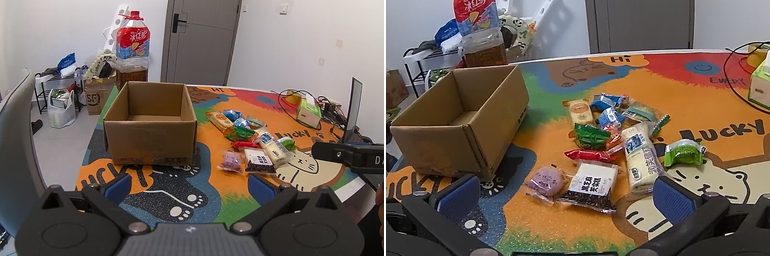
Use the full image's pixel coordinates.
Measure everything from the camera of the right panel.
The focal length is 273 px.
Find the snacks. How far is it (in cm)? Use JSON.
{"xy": [599, 155], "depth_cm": 36.5}
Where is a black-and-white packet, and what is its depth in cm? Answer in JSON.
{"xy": [589, 186], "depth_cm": 30.7}
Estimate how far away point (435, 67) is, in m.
2.289
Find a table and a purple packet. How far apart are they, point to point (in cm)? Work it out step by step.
Table: at (739, 148), depth: about 36.0 cm
Purple packet: at (546, 181), depth: about 33.3 cm
Difference across the image: about 29.7 cm
Depth difference = 36.0 - 33.3 = 2.7 cm
Straight-line distance = sqrt(difference across the image^2 + depth difference^2) = sqrt(29.7^2 + 2.7^2) = 29.8 cm
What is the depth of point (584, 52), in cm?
218.3
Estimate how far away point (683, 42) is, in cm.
205.8
